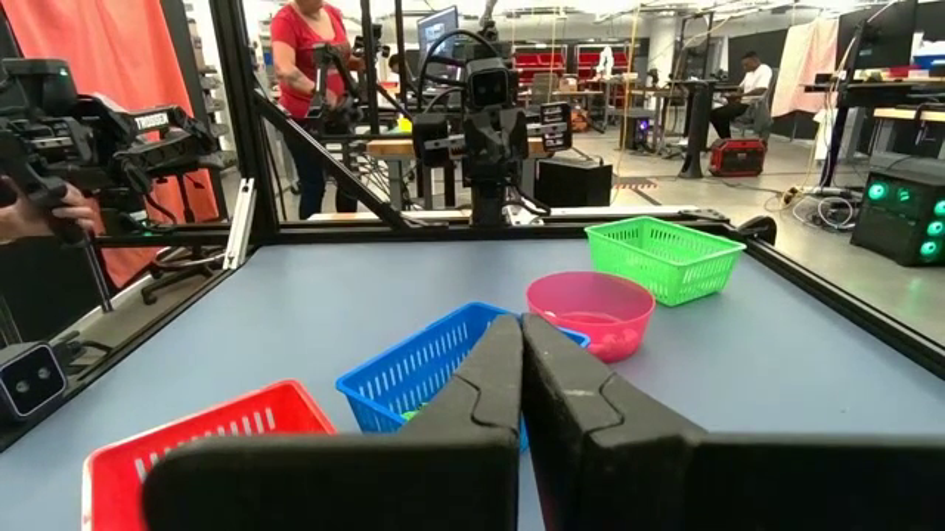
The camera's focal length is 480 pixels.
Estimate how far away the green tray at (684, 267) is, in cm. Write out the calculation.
True span: about 16.0 cm
Edge pixels: (589, 240), (727, 280)
Apparent span = sqrt((727 - 589)^2 + (280 - 240)^2) = 144 px
Depth = focal length * true span / apparent span = 480 * 16.0 / 144 = 53.3 cm
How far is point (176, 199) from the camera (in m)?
2.865
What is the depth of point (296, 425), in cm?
30.3
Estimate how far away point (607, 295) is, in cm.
49.5
